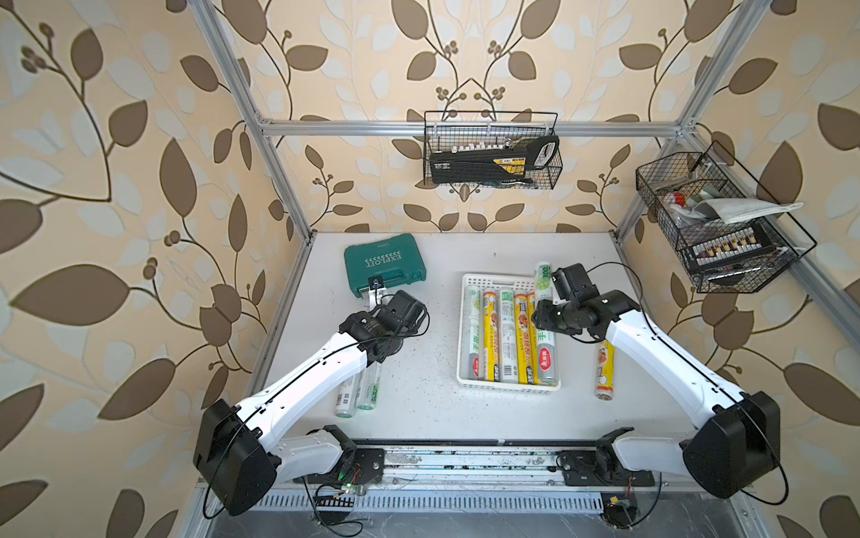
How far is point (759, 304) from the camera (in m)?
0.72
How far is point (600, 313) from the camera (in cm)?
55.7
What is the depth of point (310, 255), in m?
1.17
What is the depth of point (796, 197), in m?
0.65
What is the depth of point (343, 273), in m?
1.08
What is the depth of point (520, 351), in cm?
90.1
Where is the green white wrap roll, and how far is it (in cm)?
(508, 307), 97.5 cm
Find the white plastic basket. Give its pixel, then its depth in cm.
(503, 279), 100.2 cm
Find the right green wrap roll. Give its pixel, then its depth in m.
(547, 362), 0.748 m
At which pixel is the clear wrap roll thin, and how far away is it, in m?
(368, 379), 0.847 m
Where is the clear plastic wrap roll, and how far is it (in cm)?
(345, 406), 81.0 cm
